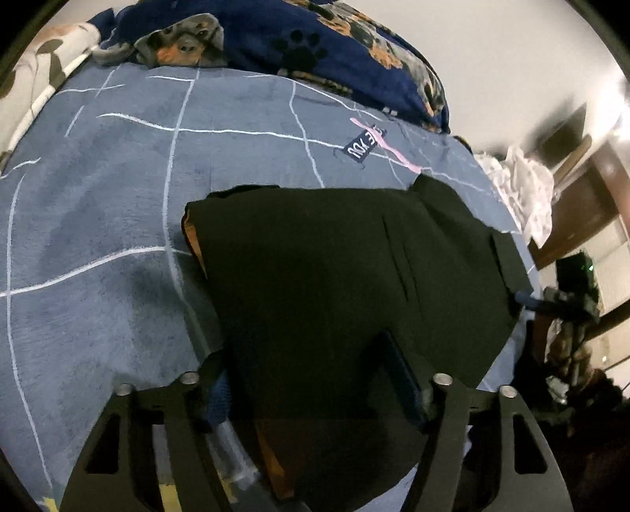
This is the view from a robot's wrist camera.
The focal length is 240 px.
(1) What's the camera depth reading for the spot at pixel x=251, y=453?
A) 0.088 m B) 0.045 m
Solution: A) 0.088 m
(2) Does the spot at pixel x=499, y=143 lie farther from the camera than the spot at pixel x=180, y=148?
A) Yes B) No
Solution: A) Yes
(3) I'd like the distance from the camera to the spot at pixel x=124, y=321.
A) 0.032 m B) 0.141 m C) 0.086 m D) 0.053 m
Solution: C) 0.086 m
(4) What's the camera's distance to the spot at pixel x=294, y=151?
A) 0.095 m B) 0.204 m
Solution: B) 0.204 m
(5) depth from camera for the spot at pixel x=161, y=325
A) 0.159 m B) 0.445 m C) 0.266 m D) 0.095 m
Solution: D) 0.095 m
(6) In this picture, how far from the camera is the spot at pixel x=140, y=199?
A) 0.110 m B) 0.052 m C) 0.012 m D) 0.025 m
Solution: A) 0.110 m
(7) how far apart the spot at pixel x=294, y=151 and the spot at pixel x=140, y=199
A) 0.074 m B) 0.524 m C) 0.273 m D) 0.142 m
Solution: D) 0.142 m
